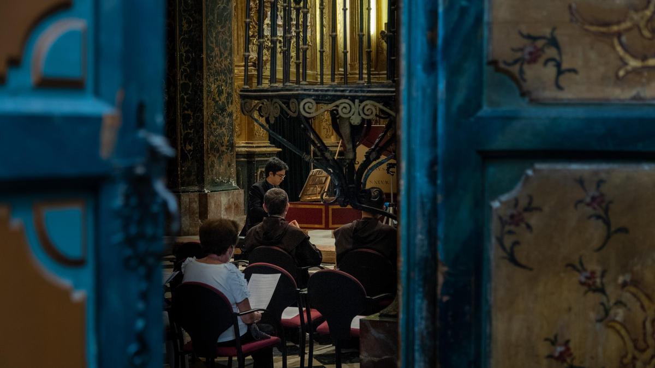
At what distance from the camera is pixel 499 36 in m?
1.58

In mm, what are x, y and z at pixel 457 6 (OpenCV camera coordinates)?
(269, -366, 1579)

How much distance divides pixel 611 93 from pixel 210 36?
841 cm

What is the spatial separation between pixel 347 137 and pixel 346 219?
6.13 metres

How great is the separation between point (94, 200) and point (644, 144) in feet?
3.56

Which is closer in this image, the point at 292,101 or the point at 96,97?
the point at 96,97

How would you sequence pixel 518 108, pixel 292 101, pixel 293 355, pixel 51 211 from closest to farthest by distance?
pixel 51 211, pixel 518 108, pixel 292 101, pixel 293 355

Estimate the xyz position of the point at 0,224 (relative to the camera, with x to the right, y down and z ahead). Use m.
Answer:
(-0.47, 0.06, 1.11)

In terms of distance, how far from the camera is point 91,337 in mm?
1188

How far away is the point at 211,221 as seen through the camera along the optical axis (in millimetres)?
3955

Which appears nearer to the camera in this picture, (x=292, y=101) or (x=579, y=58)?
(x=579, y=58)

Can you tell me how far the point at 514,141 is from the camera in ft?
5.16

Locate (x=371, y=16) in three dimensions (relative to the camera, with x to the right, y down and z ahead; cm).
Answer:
(77, -291, 1324)

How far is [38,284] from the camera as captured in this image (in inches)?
44.9

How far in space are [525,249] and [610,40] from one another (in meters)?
0.47

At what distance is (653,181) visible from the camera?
1.58 metres

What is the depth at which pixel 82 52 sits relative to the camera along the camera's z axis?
1148 mm

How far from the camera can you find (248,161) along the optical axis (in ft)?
36.6

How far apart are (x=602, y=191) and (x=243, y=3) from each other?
10.2 m

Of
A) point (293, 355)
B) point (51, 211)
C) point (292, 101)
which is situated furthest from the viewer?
point (293, 355)

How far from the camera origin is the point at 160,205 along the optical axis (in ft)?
3.99

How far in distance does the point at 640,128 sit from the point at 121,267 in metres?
1.06

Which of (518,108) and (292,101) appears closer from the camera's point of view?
(518,108)
